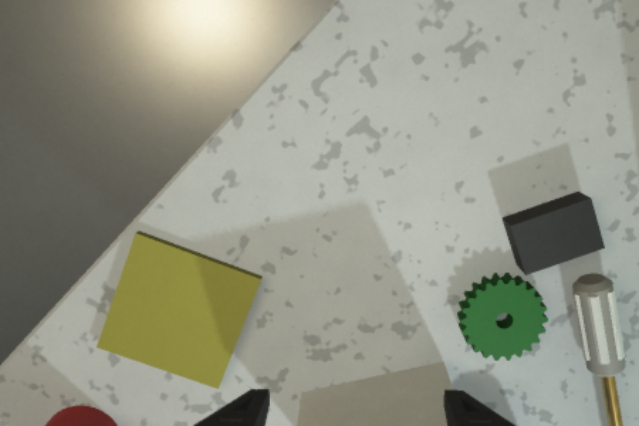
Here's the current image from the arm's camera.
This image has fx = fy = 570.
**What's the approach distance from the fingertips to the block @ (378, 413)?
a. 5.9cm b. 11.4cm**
b

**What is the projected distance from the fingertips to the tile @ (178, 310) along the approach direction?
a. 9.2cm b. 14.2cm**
b

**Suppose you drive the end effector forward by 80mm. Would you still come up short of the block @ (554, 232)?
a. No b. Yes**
b

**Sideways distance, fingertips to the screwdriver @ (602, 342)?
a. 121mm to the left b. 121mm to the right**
b

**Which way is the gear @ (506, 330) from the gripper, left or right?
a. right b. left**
a

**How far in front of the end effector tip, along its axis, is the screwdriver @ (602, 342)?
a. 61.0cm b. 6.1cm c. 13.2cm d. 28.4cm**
c

